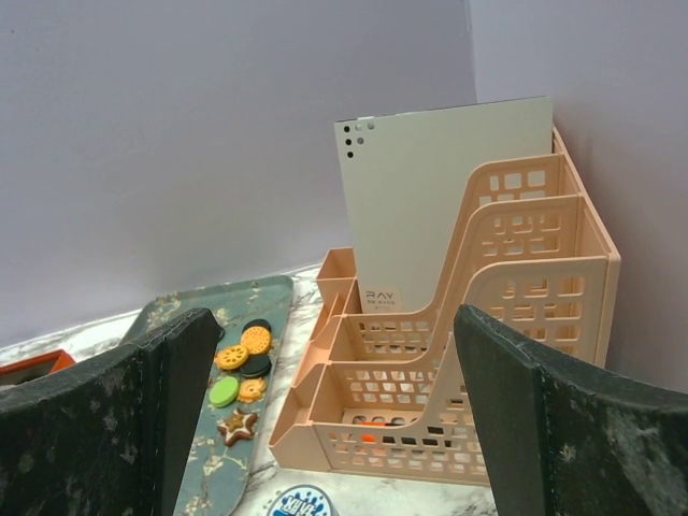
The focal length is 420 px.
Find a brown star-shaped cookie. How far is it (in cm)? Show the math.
Position in the image: (234, 429)
Edge pixels: (219, 431), (256, 419)
Size in the image = √((256 - 219)² + (431 - 419)²) = 39 px
Actual size ≈ 4.8 cm
Distance = focal length · actual size / size in the image = 420 · 4.8 / 39 = 51.7 cm
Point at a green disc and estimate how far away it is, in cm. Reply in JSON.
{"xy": [223, 392], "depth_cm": 57.9}
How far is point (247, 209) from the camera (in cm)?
76.1
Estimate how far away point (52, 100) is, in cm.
63.1
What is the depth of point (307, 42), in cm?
63.1
